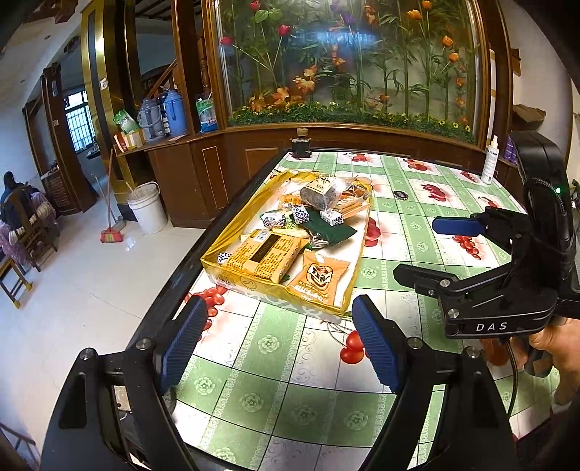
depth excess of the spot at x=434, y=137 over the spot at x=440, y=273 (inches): 36
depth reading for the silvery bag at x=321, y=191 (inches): 13
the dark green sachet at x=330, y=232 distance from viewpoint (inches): 12
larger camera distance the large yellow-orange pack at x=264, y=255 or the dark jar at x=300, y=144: dark jar
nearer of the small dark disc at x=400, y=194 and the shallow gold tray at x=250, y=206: shallow gold tray
